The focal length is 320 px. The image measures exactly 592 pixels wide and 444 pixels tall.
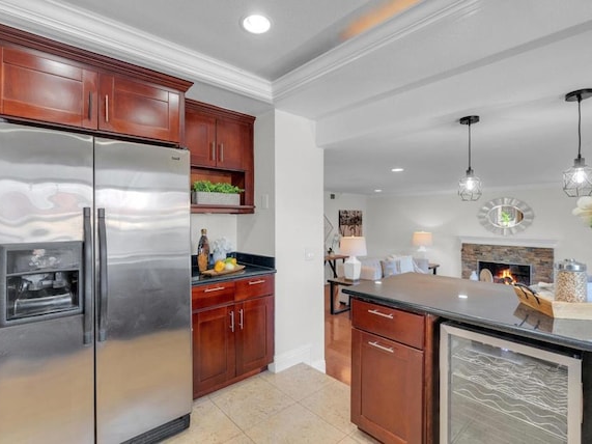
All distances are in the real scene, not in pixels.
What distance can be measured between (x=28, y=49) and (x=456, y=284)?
290 cm

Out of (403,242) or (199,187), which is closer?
(199,187)

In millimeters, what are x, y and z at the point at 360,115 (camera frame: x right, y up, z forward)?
(555, 918, 2727)

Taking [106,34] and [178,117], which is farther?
[178,117]

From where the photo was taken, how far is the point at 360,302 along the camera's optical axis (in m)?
1.98

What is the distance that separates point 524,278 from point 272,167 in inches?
273

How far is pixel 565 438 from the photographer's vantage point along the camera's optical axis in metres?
1.36

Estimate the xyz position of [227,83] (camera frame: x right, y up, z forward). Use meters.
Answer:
(-0.51, 1.04, 2.36)

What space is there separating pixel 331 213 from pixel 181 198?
21.9ft

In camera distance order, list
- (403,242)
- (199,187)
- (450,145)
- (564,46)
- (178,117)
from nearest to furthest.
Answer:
(564,46)
(178,117)
(199,187)
(450,145)
(403,242)

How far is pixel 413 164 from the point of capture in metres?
4.71

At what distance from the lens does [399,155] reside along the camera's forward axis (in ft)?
13.4

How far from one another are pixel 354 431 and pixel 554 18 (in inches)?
99.8

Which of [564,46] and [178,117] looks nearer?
[564,46]

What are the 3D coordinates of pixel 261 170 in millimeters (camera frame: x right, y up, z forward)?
(-323, 486, 2982)

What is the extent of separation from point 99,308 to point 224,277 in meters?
0.94

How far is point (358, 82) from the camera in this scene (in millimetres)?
2253

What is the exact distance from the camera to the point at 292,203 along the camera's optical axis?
298 cm

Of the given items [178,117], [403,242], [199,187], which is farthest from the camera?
[403,242]

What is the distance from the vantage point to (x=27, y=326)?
1565mm

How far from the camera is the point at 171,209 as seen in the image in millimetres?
2033

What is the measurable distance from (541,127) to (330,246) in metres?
5.83

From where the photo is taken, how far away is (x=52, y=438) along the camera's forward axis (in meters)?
1.64
